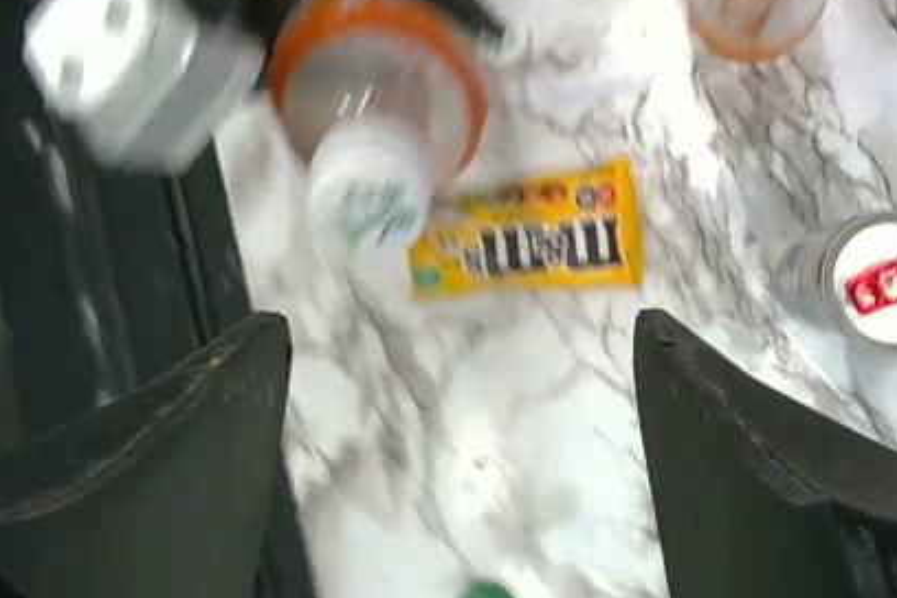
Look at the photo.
In this photo, the way the drink can at (887, 278) must go, left or right, to reach the white cap at (368, 174) is left.
the on-screen vertical direction for getting the drink can at (887, 278) to the white cap at (368, 174) is up
With the drink can at (887, 278) as reference, camera depth of the white cap at (368, 174): closer.
